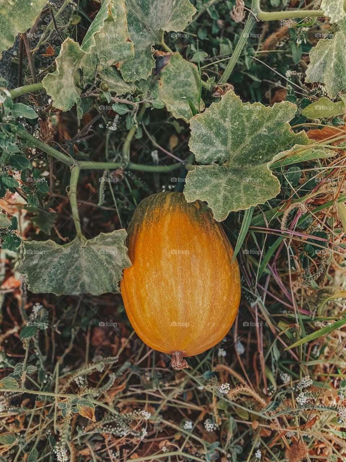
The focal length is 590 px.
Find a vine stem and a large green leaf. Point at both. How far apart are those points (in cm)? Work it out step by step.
Vine stem: pixel (96, 164), depth ≈ 96.0 cm
Large green leaf: pixel (238, 153), depth ≈ 85.9 cm
Gap in the image plane ≈ 22.0 cm
Depth gap = 96.0 - 85.9 = 10.1 cm
Total distance = sqrt(gap in the image plane^2 + depth gap^2) = sqrt(22.0^2 + 10.1^2) = 24.2 cm
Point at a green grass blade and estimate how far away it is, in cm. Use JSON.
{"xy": [243, 230], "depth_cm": 88.3}
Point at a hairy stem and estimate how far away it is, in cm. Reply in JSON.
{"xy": [132, 166], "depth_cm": 102.1}
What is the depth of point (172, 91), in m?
0.935
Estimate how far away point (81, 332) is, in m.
1.103
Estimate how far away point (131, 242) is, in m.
0.915
